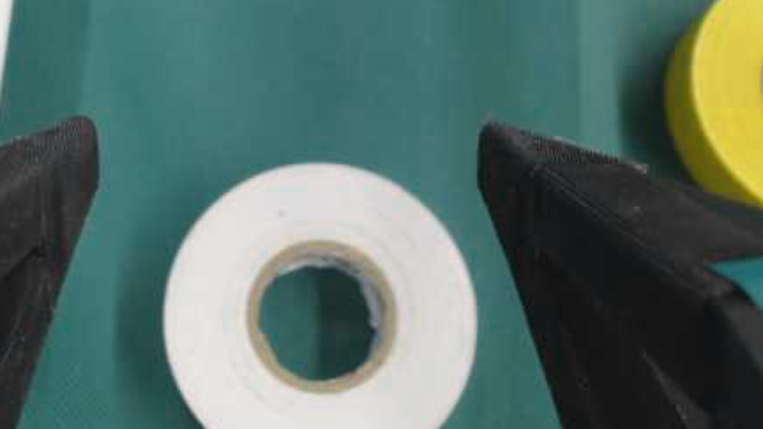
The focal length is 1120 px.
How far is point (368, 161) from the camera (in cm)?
30.5
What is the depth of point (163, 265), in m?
0.29
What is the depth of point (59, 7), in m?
0.31
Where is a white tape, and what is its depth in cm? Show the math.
Pixel: (322, 214)
Edges: (163, 321), (475, 321)
Span in the image = 475 - 163 = 312 px
Real span ~ 7.6 cm
Distance from the camera = focal length * real span / span in the image = 1120 * 7.6 / 312 = 27.3 cm
